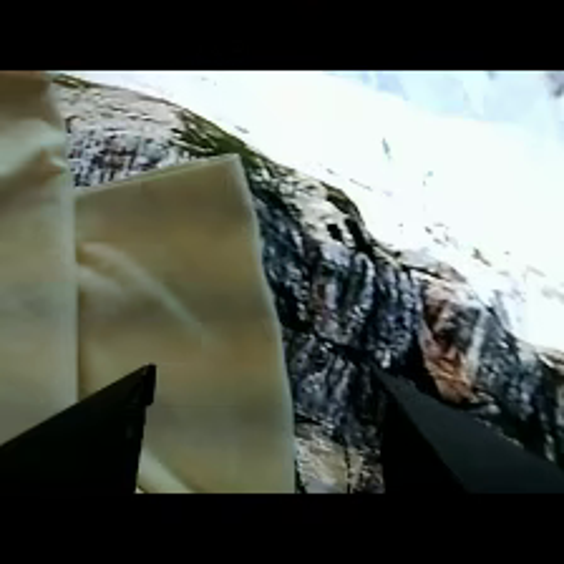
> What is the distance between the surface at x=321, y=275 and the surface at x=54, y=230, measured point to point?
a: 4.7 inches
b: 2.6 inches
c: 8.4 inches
a
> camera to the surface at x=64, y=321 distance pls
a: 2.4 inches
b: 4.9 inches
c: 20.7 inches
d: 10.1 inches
d
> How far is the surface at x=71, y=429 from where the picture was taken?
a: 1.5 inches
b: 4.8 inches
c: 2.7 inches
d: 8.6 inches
b
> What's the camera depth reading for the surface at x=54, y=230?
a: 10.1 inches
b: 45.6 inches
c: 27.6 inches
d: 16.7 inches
a
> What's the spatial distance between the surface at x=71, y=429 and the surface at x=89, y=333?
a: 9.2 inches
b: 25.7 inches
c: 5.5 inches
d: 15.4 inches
c
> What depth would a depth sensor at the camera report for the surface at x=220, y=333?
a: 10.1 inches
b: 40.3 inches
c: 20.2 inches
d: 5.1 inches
a
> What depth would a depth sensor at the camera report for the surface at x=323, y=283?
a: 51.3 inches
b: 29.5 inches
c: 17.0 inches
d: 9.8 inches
d
